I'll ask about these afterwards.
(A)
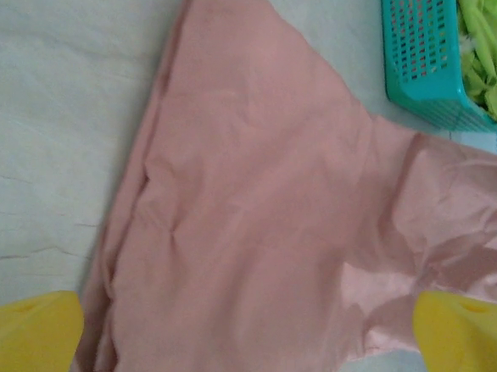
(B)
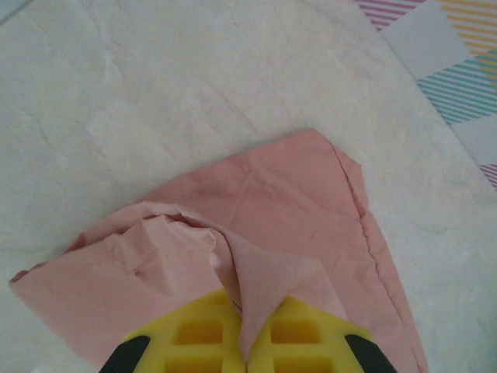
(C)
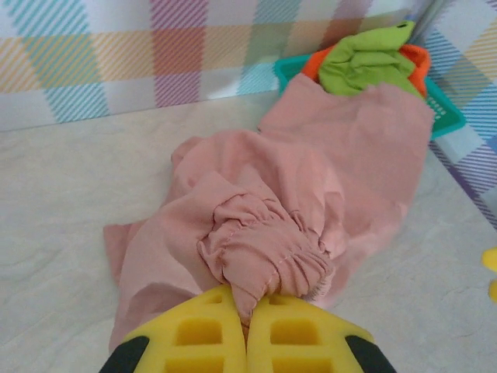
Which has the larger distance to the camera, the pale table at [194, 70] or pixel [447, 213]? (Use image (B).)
Pixel [447, 213]
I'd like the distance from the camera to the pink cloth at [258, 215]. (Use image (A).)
29.2 cm
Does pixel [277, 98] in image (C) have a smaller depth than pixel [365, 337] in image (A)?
No
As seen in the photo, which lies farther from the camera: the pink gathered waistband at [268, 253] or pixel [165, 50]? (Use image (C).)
Pixel [165, 50]
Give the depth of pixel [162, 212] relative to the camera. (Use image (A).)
22.4 cm
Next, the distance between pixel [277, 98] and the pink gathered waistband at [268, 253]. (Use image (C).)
64.6 cm
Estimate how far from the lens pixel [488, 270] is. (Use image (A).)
36.8 cm
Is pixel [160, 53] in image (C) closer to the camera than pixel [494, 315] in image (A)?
No
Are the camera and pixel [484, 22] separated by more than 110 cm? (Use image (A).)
No
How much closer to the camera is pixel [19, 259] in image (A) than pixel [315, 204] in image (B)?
19.2 cm
